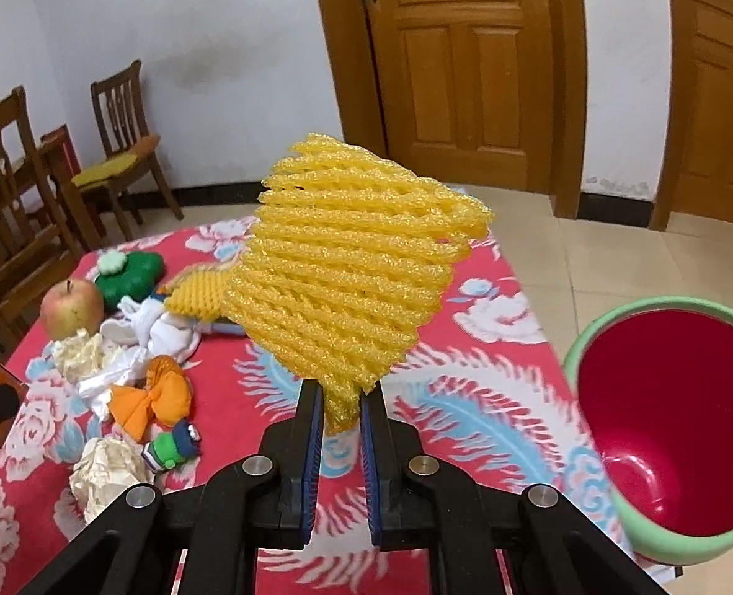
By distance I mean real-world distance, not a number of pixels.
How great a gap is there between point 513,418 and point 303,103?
1.573 metres

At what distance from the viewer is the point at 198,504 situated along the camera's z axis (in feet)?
0.213

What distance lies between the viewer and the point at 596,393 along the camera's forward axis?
14.09 inches

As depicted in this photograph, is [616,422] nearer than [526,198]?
Yes

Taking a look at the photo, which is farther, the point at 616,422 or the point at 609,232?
the point at 609,232

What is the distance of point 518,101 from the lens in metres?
1.376

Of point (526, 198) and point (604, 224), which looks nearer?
point (604, 224)

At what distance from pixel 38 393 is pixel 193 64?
1.731m

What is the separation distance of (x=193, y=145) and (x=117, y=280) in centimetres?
169.7

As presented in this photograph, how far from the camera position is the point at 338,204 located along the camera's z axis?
113mm

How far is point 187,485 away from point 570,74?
1.495 meters

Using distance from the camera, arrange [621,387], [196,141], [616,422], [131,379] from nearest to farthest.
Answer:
[131,379], [621,387], [616,422], [196,141]

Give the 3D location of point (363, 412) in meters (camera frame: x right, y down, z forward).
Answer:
(-0.001, 0.031, 0.100)

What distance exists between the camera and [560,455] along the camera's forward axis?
184mm

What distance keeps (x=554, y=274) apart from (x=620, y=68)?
0.809 meters

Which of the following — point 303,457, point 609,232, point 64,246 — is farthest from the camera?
point 609,232

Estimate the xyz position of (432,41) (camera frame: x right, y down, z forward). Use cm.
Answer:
(29.7, -108.3, 135.2)

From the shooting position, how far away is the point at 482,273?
0.324m

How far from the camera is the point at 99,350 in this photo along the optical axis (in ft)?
0.846

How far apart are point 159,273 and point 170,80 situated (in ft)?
5.567

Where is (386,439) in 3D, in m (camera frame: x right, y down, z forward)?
(0.005, 0.033, 0.085)

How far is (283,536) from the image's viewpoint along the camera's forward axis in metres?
0.062

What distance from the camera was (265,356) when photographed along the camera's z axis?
0.920 ft
